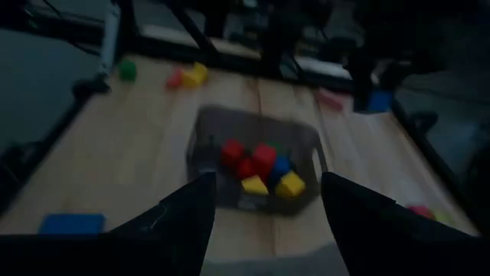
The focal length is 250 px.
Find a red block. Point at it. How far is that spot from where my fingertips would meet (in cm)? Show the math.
Where the fingertips would meet: pixel (271, 181), depth ≈ 10.9 cm
Red block: pixel (232, 150), depth ≈ 39.4 cm
Forward = object depth - fingertip depth = 39.4 - 10.9 = 28.5 cm
Right of the fingertips ≈ -3.4 cm
Down from the fingertips ≈ 0.0 cm
Distance = √(forward² + right² + down²) = √(28.5² + (-3.4)² + 0.0²) = 28.7 cm
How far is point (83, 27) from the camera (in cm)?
60.5
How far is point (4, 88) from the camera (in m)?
0.432
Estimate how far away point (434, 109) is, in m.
2.723
